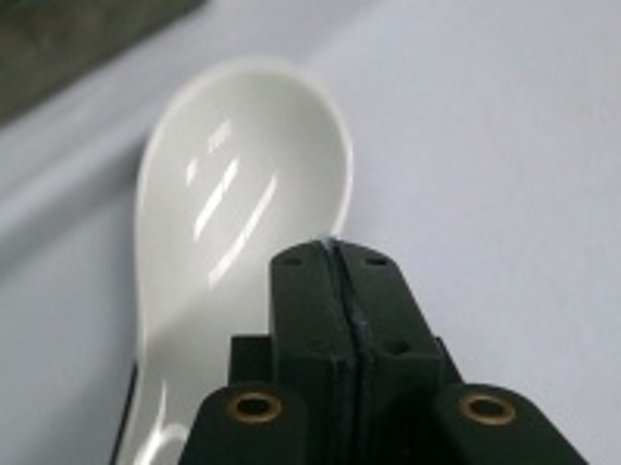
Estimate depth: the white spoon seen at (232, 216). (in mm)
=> The distance from the camera to the white spoon seen at (232, 216) is 144 millimetres.
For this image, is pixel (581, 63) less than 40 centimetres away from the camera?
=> Yep.
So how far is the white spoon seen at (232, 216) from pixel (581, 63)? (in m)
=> The distance from the white spoon seen at (232, 216) to pixel (581, 63) is 0.11 metres.
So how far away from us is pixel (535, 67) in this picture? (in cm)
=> The camera is separated from pixel (535, 67) by 19 centimetres.
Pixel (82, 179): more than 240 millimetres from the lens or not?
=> Nope.
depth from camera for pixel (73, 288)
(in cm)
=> The camera sees pixel (73, 288) at a depth of 14 centimetres.
